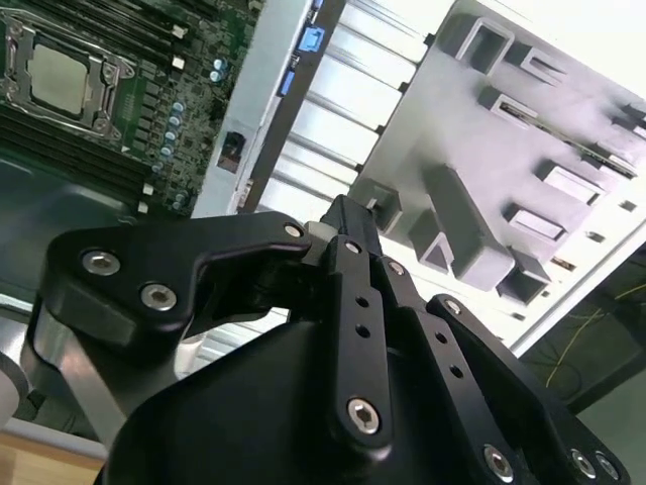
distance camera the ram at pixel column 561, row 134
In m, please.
Somewhere near 0.338 meters.
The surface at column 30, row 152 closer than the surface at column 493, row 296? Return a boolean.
True
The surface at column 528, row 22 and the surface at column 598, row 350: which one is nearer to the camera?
The surface at column 528, row 22 is nearer the lens.
